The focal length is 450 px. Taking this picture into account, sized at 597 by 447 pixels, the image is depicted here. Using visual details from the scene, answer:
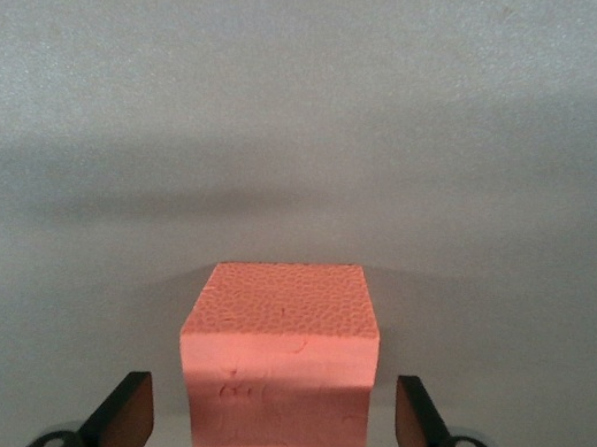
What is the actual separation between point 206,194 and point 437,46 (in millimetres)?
102

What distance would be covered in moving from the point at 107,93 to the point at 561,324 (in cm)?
20.6

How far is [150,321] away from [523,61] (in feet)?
0.590

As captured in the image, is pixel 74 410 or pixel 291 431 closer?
pixel 291 431

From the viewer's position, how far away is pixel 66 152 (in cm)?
17.5

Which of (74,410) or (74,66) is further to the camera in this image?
(74,410)

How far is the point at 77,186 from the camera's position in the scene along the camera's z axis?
0.584 feet

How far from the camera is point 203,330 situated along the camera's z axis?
0.429 ft

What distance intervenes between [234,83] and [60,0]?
0.067 metres

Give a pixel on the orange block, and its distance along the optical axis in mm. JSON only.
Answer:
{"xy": [276, 379], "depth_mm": 132}

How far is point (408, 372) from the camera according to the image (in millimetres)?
195

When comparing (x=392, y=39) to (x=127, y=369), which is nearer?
(x=392, y=39)

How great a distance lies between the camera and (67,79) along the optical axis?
0.550 feet

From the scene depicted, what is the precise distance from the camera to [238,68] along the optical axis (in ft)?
0.539

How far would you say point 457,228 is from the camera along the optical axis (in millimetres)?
177

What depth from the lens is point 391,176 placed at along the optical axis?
17.3cm

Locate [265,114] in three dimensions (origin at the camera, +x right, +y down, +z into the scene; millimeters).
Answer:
(-12, -41, 168)

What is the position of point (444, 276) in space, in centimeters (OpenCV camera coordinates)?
(6.0, 2.2, 18.2)
